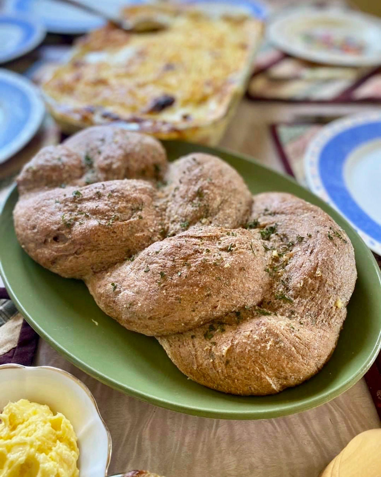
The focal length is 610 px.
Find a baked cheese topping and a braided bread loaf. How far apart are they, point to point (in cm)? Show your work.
Baked cheese topping: pixel (157, 70), depth ≈ 75.1 cm
Braided bread loaf: pixel (190, 257), depth ≈ 48.2 cm
Offset in the image plane ≈ 22.5 cm
Depth offset = 75.1 − 48.2 = 26.9 cm
Total distance = √(offset in the image plane² + depth offset²) = √(22.5² + 26.9²) = 35.1 cm
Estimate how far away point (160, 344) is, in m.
0.50
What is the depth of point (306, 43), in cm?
91.4
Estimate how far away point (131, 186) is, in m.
0.53
